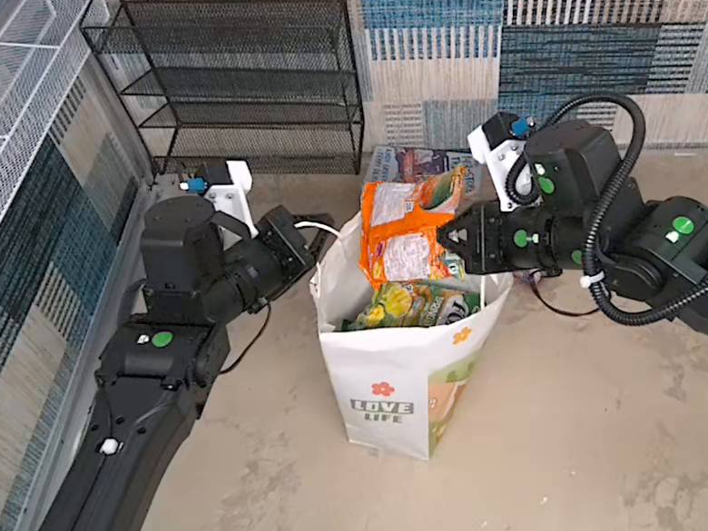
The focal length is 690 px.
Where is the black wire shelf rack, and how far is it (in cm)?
(190, 43), 107.2 cm
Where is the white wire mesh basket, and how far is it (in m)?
(21, 73), 0.861 m
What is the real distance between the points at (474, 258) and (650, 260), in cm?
16.9
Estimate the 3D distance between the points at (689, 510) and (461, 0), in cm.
77.7
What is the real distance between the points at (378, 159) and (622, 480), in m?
0.647
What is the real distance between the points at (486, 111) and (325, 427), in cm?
60.3
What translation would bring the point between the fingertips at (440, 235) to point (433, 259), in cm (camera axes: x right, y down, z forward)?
-0.8, 2.4, 0.1
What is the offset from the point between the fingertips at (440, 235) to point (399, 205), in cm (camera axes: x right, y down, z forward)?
-4.5, -3.2, 3.7
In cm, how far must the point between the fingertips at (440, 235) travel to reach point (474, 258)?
10.4
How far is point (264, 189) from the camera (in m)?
1.198
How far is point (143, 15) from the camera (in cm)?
104.2
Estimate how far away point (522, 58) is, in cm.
113.5
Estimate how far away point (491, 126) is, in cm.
64.9
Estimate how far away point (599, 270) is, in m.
0.520
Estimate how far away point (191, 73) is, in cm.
112.8
